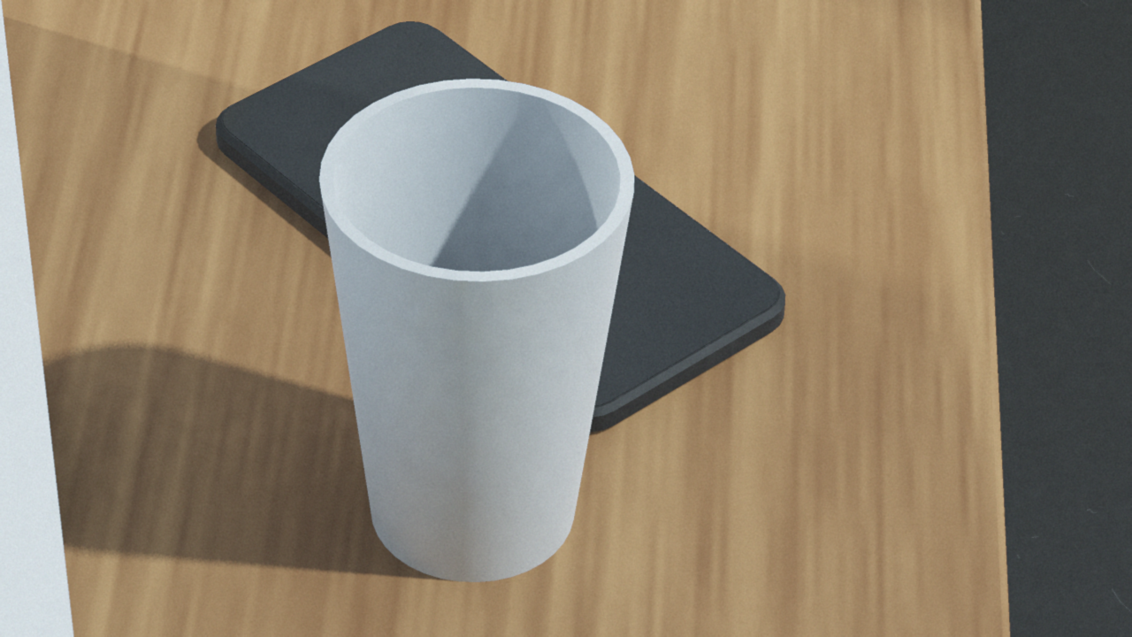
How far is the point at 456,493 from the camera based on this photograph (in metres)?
0.844

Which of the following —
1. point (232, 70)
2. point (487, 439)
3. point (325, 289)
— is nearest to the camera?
point (487, 439)

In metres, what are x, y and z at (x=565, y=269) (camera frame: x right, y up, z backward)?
(0.000, 0.010, -0.798)

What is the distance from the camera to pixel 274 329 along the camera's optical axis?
93.1 centimetres

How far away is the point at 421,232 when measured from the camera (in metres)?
0.860

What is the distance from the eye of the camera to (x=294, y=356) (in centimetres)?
92.3

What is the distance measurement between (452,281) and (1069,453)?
1.166 metres

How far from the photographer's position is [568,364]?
0.823m

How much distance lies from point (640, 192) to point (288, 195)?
0.090 metres

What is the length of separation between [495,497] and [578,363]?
1.60 inches

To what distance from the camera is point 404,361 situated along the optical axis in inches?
32.14

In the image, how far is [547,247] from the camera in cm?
86.0

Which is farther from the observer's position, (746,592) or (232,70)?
(232,70)

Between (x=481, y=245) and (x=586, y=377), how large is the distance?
0.049 metres

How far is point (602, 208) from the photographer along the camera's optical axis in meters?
0.835

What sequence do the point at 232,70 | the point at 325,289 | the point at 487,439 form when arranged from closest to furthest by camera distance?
1. the point at 487,439
2. the point at 325,289
3. the point at 232,70

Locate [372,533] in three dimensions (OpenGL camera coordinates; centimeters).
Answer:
(-4.5, -5.1, -87.9)

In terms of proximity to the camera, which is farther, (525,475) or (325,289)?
(325,289)

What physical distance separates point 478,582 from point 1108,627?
1008 millimetres

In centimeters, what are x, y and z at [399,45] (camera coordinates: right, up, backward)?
(-4.5, 7.3, -100.4)

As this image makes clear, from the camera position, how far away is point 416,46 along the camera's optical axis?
1.004 meters

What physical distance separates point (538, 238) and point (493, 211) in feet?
0.039
